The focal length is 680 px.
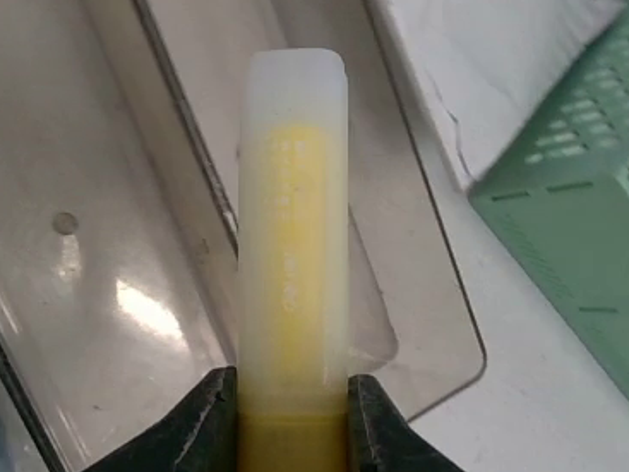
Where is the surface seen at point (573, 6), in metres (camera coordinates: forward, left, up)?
(0.358, -0.133, 0.117)

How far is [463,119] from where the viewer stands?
0.272m

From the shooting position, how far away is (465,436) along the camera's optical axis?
0.330 m

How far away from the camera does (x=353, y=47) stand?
313 mm

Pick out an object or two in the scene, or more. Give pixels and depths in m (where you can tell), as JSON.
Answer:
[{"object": "clear plastic compartment box", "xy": [7, 117]}, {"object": "yellow capped highlighter", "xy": [293, 203], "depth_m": 0.140}]

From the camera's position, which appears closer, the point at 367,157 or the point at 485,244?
the point at 367,157

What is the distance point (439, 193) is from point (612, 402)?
16.8 cm

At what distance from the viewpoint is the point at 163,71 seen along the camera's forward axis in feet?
0.897

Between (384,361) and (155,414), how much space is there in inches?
4.30

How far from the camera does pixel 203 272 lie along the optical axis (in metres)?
0.275

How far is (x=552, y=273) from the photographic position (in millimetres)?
338

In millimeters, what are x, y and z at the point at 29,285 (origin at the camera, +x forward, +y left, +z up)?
(247, 104, -18)

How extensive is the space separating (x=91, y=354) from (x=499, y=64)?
208mm

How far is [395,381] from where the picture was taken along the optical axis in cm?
31.4

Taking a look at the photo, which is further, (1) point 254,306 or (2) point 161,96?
(2) point 161,96

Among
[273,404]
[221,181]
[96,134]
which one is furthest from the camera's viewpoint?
[221,181]

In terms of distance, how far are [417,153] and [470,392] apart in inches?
4.78

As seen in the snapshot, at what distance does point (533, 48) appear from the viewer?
0.323 metres
